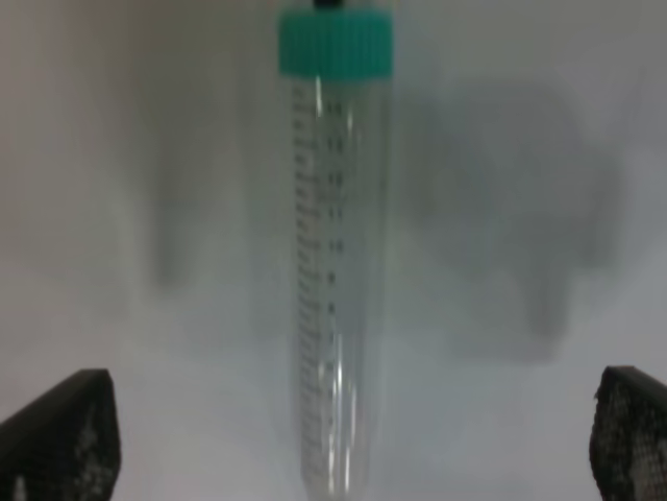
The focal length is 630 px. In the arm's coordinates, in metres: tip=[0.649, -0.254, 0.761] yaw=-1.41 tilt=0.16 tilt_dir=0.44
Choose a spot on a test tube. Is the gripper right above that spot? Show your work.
Test tube: at (336, 262)
Where the gripper would land: (355, 362)
Offset right in the image ≈ -0.004 m
Offset up in the image ≈ 0.024 m
Image right, in the arm's axes = (cos(yaw), sin(yaw)) = (cos(-1.41), sin(-1.41)) = (0.160, -0.987)
Image up, in the arm's axes = (-sin(yaw), cos(yaw)) = (0.987, 0.160)
Move = offset right × image right + offset up × image up = -0.004 × (0.160, -0.987) + 0.024 × (0.987, 0.160) = (0.023, 0.008) m
Goal = tip + move = (0.649, -0.254) + (0.023, 0.008) = (0.672, -0.246) m
Distance to move = √(0.023² + 0.008²) = 0.024 m
Lined up (within 0.02 m)? 0.024 ≥ 0.02, so no
